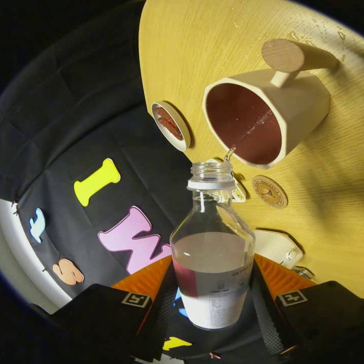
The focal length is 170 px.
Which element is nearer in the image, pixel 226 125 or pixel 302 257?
pixel 226 125

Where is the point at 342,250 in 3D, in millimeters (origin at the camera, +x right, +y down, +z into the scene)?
(315, 162, 187)

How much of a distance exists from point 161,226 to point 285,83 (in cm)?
69.5

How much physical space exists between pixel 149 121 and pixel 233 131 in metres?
0.808

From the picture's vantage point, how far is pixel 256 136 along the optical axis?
136mm

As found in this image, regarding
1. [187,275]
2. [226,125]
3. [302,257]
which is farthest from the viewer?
[302,257]

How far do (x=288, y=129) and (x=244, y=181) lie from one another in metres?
0.316

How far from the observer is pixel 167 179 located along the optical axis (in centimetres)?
73.9

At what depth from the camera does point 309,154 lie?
6.52 inches

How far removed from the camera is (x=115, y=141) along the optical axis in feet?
2.703

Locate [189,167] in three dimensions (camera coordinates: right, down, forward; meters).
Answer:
(0.032, -0.077, 0.749)

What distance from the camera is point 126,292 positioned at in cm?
7.2

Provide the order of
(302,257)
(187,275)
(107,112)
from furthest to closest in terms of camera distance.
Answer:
(107,112), (302,257), (187,275)

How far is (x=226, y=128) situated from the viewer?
0.139 meters

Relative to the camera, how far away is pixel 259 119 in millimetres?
140

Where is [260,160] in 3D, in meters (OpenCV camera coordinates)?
(0.059, -0.019, 0.115)

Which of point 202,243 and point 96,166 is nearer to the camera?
point 202,243

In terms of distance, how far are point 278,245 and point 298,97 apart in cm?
38.2

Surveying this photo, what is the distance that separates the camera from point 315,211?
219mm

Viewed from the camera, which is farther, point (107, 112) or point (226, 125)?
point (107, 112)

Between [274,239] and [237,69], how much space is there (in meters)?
0.414

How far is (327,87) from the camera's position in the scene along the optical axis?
8.4 cm

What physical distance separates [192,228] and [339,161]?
0.190 meters
